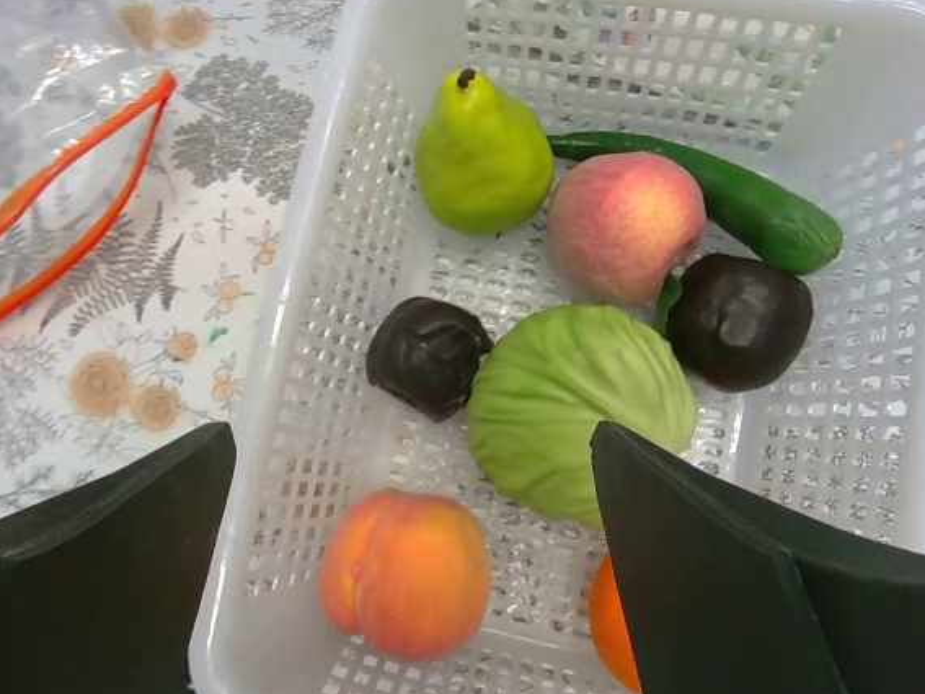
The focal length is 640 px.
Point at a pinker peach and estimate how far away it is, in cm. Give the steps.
Pixel: (627, 226)
Endpoints: (572, 285), (671, 161)
Apparent size = sqrt((671 - 572)^2 + (285 - 161)^2) = 159 px
Real size ≈ 7.0 cm
Distance from the camera = focal length * real size / apparent size = 640 * 7.0 / 159 = 28.2 cm
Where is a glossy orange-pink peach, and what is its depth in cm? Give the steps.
Pixel: (403, 573)
Endpoints: (323, 556), (488, 591)
Apparent size = sqrt((488 - 323)^2 + (591 - 556)^2) = 169 px
Real size ≈ 7.4 cm
Distance from the camera = focal length * real size / apparent size = 640 * 7.4 / 169 = 28.0 cm
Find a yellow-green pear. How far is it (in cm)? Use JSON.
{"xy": [482, 155], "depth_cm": 29.7}
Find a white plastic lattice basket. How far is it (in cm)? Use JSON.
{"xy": [304, 283], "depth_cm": 27.7}
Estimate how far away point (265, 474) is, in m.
0.267
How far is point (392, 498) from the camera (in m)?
0.291
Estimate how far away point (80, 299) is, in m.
0.398
